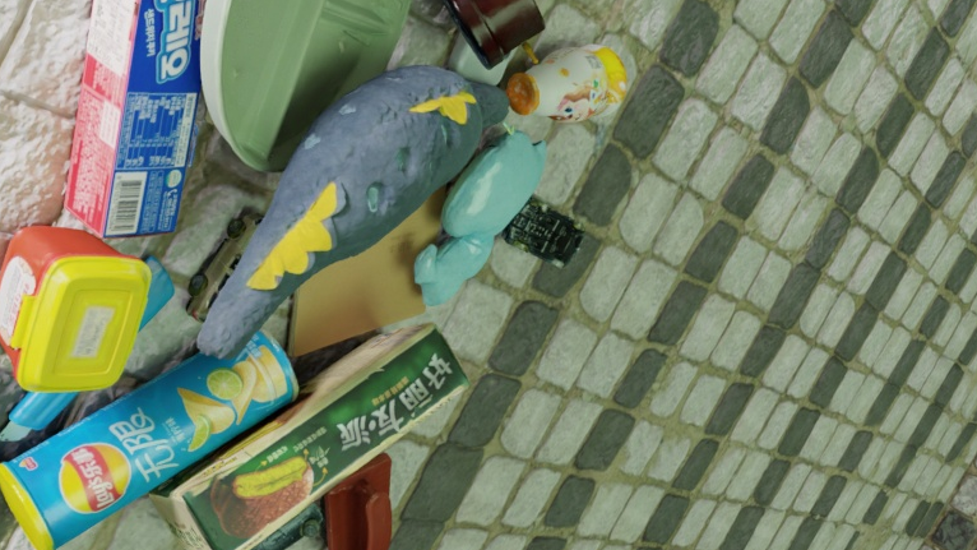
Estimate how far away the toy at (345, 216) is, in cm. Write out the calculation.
Edges: (196, 344), (500, 89)
Physical size ≈ 27.4 cm
Size in the image = √((500 - 196)² + (344 - 89)²) = 397 px
Focal length ≈ 1170 px
Distance from the camera = focal length × physical size / size in the image = 1170 × 27.4 / 397 = 80.8 cm
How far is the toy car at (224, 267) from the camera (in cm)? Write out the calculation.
Edges: (252, 207), (188, 314)
Physical size ≈ 9.0 cm
Size in the image = √((252 - 188)² + (314 - 207)²) = 125 px
Distance from the camera = focal length × physical size / size in the image = 1170 × 9.0 / 125 = 84.2 cm
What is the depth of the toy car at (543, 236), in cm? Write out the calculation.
Edges: (515, 216), (576, 252)
Physical size ≈ 6.5 cm
Size in the image = √((576 - 515)² + (252 - 216)²) = 71 px
Distance from the camera = focal length × physical size / size in the image = 1170 × 6.5 / 71 = 107.1 cm
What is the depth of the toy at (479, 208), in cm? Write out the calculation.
Edges: (544, 140), (428, 307)
Physical size ≈ 17.0 cm
Size in the image = √((544 - 428)² + (307 - 140)²) = 203 px
Distance from the camera = focal length × physical size / size in the image = 1170 × 17.0 / 203 = 98.0 cm
